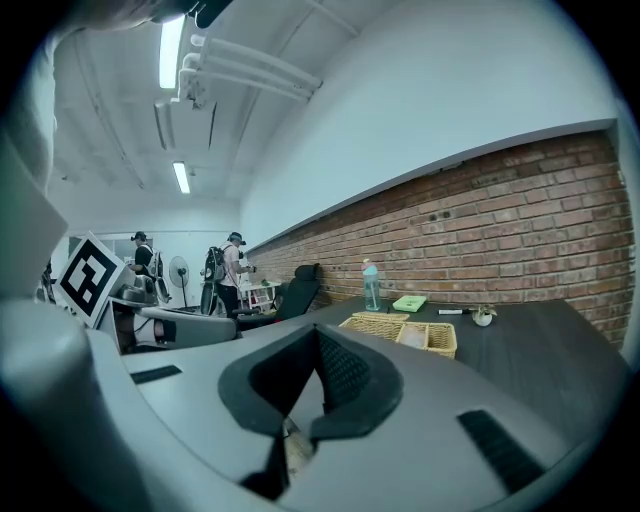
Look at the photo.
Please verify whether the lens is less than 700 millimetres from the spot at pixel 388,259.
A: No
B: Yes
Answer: A
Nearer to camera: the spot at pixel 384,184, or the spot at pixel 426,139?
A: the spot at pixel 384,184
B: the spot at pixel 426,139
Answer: B
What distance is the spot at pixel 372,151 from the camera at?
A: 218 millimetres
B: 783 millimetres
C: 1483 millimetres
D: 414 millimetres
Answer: B
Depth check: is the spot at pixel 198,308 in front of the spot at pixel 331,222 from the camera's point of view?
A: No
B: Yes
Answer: A
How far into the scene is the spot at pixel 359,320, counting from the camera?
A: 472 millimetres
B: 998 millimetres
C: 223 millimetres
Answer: A
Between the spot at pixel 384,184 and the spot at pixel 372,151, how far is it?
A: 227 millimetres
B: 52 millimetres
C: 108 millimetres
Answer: A
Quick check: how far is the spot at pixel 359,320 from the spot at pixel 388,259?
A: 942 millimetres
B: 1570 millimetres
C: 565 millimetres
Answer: C
